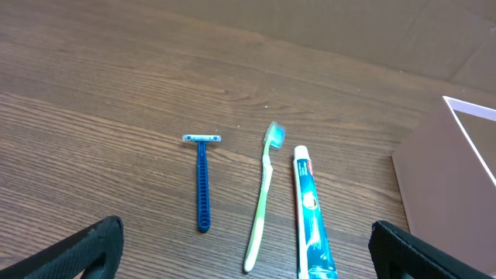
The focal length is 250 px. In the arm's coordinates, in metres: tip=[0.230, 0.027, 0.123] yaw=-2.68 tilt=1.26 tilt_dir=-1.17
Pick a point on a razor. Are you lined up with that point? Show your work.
Razor: pixel (202, 139)
Spot straight below the gripper: below the image
Error right in the image ~ -0.031 m
Error up in the image ~ 0.165 m
Image right, in the arm's axes = (cos(yaw), sin(yaw)) = (cos(-2.68), sin(-2.68)) = (-0.895, -0.445)
Image up, in the arm's axes = (-sin(yaw), cos(yaw)) = (0.445, -0.895)
Move = error right * image right + error up * image up = -0.031 * (-0.895, -0.445) + 0.165 * (0.445, -0.895) = (0.101, -0.134) m
New position = tip + move = (0.230, 0.027) + (0.101, -0.134) = (0.331, -0.107) m
Distance to move = sqrt(0.101**2 + (-0.134)**2) = 0.168 m
Lined up (within 0.02 m)? 0.168 >= 0.02, so no
